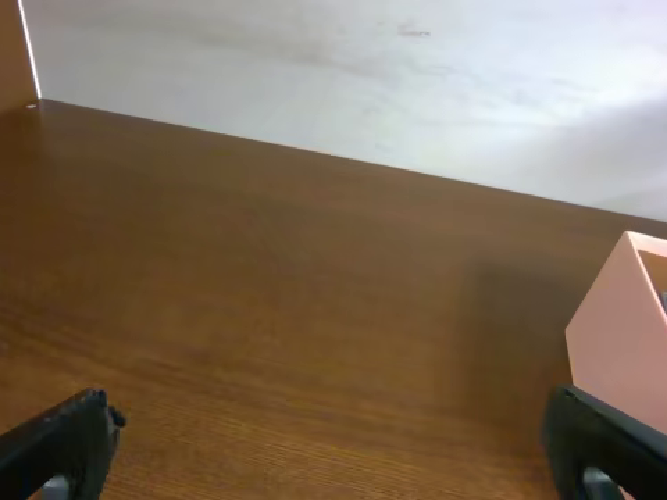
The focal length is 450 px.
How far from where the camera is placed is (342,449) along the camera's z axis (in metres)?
0.267

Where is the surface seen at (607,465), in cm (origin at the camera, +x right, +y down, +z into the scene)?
(4.6, 3.6, 7.4)

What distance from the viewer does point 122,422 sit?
264 millimetres

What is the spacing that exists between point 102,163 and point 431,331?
0.424 metres

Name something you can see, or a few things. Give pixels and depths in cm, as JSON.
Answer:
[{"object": "pale wall", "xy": [443, 70], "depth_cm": 53.4}]

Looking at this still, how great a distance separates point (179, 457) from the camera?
0.251 meters

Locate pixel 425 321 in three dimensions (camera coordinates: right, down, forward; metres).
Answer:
(0.075, 0.058, 0.367)

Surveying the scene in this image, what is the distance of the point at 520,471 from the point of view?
26.7cm

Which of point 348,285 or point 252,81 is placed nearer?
point 348,285

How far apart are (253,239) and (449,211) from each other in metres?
0.232

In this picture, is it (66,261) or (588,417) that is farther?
(66,261)

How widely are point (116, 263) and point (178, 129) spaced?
31.0 centimetres

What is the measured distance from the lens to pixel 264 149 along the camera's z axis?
2.000ft

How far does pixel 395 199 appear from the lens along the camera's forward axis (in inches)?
21.09

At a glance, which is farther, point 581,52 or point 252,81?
point 252,81

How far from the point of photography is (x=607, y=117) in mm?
526

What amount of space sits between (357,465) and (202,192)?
0.345m

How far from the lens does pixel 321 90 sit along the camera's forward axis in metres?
0.575
